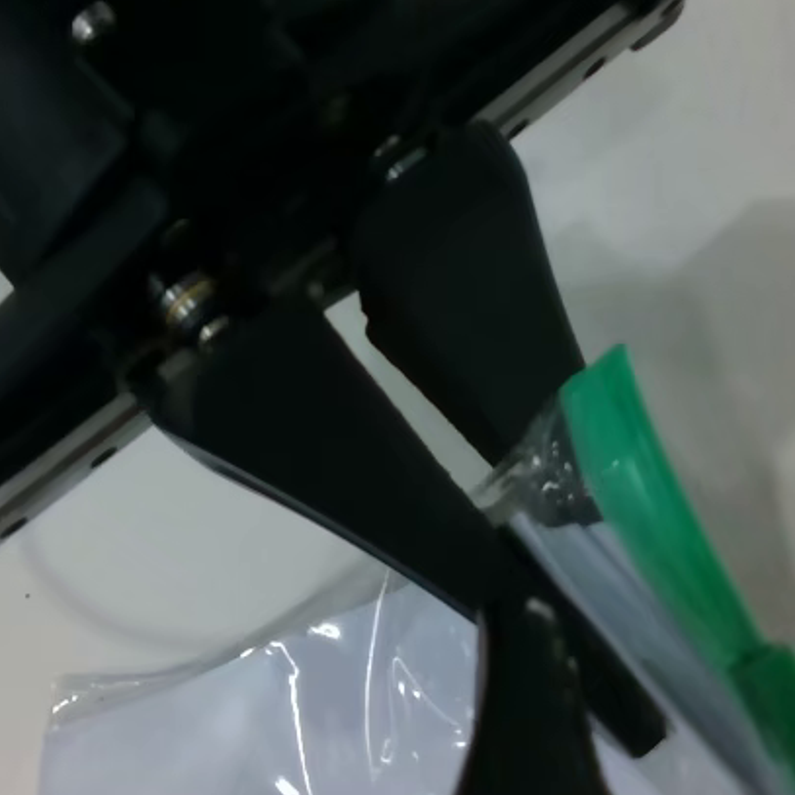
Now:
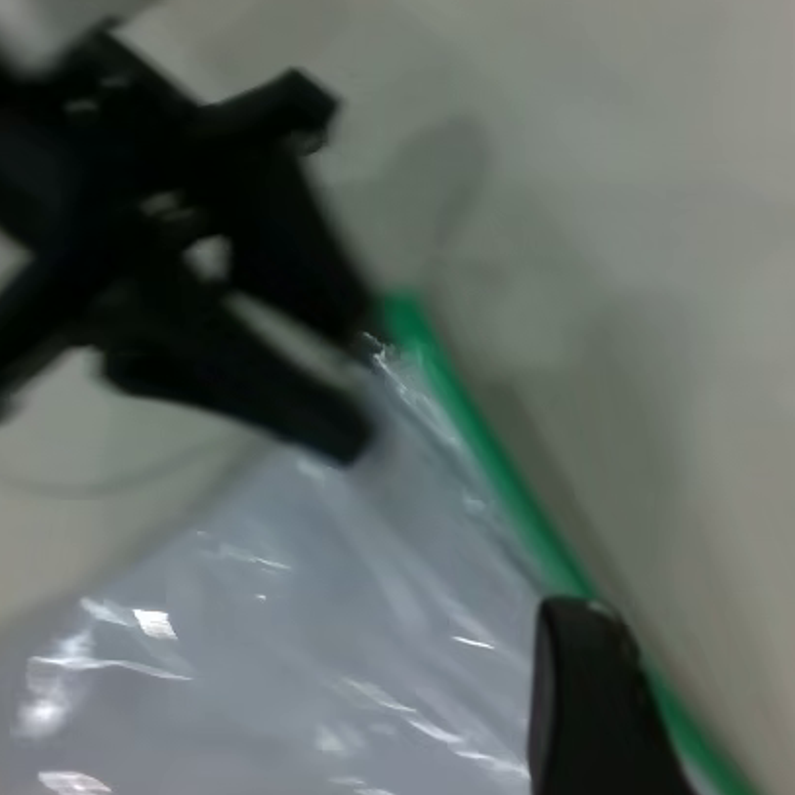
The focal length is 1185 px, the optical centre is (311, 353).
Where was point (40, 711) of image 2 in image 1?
out of view
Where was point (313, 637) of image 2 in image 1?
out of view
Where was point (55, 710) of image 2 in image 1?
out of view
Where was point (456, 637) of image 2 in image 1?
out of view
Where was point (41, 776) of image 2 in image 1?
out of view
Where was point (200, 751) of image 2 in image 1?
out of view
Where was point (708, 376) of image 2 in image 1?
out of view
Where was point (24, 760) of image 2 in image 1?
out of view
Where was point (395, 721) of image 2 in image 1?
out of view
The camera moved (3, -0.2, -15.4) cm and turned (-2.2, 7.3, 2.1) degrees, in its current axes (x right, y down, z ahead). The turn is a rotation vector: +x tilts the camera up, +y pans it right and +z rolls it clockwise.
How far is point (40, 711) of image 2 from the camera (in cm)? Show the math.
In image 1: out of view, so can't triangulate
Depth by eye ≈ 40.1 cm
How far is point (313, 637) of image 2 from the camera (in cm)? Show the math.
In image 1: out of view, so can't triangulate
Depth by eye ≈ 36.5 cm
